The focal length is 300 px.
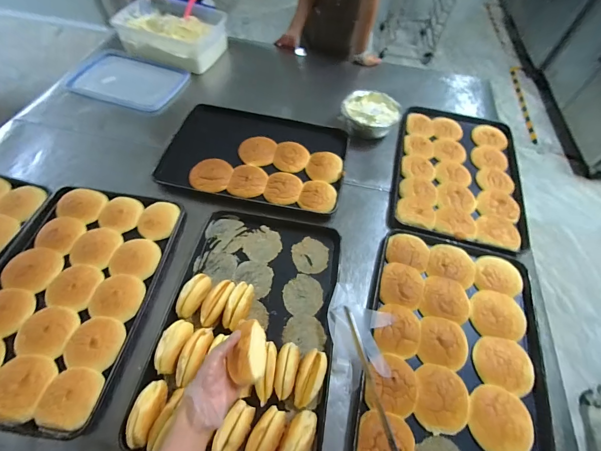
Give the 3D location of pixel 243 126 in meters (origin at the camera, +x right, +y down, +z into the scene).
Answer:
(-0.200, -0.348, 1.066)

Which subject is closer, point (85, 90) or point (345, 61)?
point (85, 90)

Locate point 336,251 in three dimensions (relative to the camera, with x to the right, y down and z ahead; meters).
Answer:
(0.100, 0.072, 0.844)

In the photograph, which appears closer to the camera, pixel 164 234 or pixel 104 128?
pixel 164 234

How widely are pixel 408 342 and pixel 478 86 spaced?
111.5 cm

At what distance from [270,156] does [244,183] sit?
5.72 inches

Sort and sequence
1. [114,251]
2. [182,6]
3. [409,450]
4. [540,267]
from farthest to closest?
[540,267], [182,6], [114,251], [409,450]

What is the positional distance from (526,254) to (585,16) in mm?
2137

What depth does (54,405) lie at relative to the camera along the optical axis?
1.981 ft

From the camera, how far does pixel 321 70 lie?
1.384 meters

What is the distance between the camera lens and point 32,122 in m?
1.055

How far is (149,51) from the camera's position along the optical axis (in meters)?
1.236

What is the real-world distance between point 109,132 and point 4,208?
1.227 ft

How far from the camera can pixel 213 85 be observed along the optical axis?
127.5cm

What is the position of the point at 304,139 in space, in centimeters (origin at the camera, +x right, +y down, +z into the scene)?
(1.5, -30.6, 107.1)

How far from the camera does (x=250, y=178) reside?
945 mm

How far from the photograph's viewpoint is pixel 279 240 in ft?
2.849

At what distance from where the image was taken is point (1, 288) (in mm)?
732

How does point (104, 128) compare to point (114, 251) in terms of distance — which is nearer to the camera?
point (114, 251)

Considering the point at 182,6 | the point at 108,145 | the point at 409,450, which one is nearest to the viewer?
the point at 409,450

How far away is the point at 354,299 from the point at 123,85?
1.168 metres

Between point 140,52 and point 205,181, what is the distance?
743 millimetres

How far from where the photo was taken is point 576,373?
1360 millimetres
